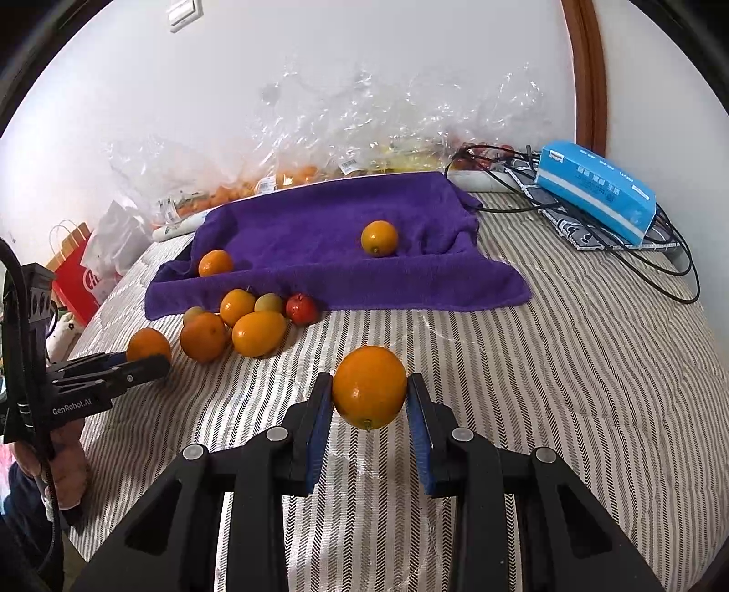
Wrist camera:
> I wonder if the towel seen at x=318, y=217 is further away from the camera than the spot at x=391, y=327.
Yes.
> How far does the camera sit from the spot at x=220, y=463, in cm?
It's about 6.5 centimetres away.
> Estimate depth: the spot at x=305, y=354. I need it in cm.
Around 19.3 centimetres.
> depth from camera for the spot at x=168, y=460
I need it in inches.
Around 5.4 inches.
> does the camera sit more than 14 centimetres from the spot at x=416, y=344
Yes.
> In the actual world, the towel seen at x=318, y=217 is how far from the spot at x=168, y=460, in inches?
Roughly 12.5 inches.
